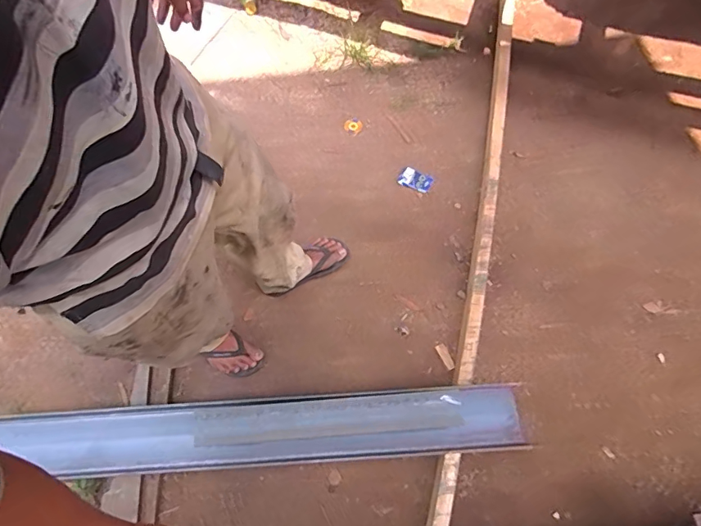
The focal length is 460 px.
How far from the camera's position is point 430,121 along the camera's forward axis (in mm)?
1637

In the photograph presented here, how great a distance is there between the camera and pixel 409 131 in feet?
5.24

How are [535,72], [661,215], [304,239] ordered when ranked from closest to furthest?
[304,239]
[661,215]
[535,72]

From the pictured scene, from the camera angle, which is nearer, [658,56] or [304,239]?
[304,239]

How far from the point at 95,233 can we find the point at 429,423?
833 millimetres

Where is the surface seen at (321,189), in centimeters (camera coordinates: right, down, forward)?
(-9.6, -23.4, 147.8)

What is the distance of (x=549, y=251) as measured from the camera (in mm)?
1483

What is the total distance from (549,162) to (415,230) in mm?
531

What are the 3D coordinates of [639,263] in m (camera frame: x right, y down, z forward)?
(0.864, 0.001, 1.477)

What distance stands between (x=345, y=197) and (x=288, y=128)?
0.33 m

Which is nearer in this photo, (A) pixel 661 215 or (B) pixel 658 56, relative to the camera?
(A) pixel 661 215

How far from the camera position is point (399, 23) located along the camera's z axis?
1788 mm

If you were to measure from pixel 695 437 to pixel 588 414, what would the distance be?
10.43 inches

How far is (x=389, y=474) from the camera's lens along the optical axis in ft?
3.92

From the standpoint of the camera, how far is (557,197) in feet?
5.09

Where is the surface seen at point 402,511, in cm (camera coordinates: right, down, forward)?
(12.5, 61.5, 116.4)

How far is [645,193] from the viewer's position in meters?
1.58

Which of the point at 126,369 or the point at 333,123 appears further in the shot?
the point at 333,123

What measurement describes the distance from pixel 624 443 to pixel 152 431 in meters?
1.21

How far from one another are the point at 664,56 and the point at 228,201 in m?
1.84

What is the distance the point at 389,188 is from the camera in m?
1.52

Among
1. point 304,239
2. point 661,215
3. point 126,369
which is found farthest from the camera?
point 661,215

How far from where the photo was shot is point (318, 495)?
3.793 feet
